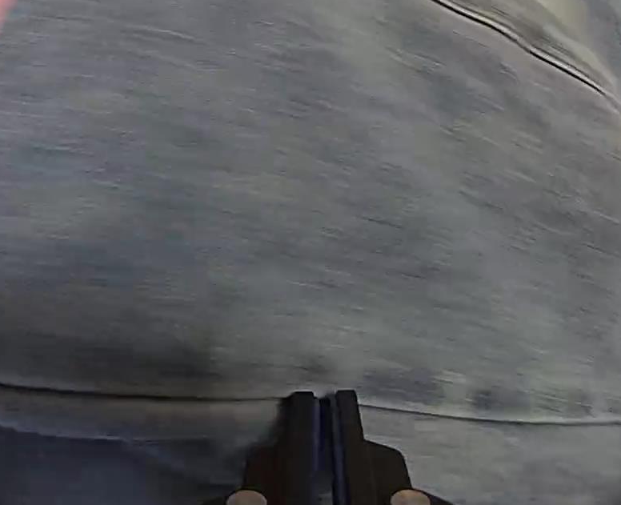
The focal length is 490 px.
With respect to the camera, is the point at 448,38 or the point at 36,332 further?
the point at 448,38

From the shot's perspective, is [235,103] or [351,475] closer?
[351,475]

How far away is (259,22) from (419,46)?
4.7cm

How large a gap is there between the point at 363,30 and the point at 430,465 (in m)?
0.117

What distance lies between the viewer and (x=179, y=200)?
10.3cm

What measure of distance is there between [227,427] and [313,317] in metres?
0.031

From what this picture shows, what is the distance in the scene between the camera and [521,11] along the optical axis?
0.152 m

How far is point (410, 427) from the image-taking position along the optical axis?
115 mm

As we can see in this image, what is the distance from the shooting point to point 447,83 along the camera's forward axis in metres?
0.133

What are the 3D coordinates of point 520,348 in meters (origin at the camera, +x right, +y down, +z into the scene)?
(0.061, 0.027, 0.133)

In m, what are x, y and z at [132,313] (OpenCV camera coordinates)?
(-0.036, 0.012, 0.095)

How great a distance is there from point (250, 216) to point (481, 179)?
6.7 cm

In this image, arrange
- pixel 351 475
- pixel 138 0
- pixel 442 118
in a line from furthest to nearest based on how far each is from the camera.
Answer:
1. pixel 442 118
2. pixel 138 0
3. pixel 351 475

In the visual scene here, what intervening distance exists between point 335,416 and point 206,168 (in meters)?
0.060

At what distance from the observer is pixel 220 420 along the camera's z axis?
0.314ft

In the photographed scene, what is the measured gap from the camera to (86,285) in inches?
3.65

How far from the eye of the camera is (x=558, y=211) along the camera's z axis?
0.465 feet

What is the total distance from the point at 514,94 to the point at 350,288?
0.274 feet

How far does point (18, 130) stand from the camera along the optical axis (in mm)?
94

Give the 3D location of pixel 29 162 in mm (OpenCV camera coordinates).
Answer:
(-61, -20, 94)

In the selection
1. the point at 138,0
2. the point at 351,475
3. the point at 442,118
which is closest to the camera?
the point at 351,475

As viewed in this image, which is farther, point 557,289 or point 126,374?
point 557,289

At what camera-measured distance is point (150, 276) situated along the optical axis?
9.8 cm
